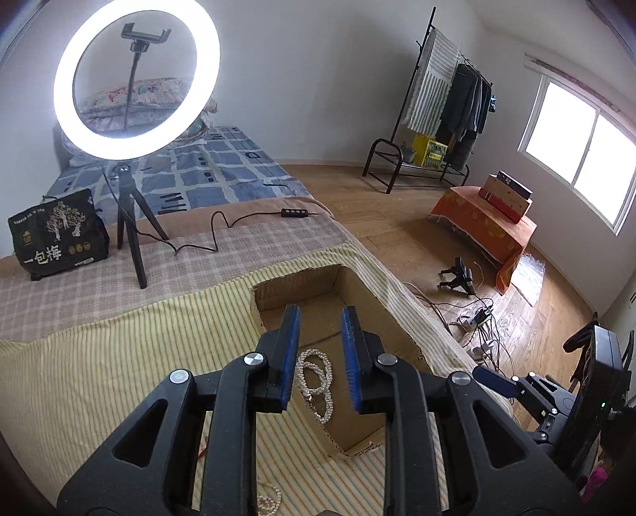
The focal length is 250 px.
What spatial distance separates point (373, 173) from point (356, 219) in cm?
91.2

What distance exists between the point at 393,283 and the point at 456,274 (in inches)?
31.60

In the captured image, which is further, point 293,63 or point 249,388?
point 293,63

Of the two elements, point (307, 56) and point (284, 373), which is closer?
point (284, 373)

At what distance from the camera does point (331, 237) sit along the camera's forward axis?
573 mm

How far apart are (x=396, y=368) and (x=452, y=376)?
20 millimetres

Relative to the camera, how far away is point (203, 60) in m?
0.22

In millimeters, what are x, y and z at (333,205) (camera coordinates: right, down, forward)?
(87, -268, 1443)

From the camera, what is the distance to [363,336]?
0.312ft

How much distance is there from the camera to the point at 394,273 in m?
1.07

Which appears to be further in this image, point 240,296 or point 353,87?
point 353,87

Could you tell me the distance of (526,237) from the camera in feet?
4.01

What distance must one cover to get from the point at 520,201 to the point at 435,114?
1019 mm

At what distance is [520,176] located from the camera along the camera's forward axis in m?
2.15

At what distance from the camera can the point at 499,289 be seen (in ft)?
3.90

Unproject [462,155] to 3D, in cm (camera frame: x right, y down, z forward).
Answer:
(144.6, -96.0, 202.5)

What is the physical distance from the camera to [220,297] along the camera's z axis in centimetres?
36.9
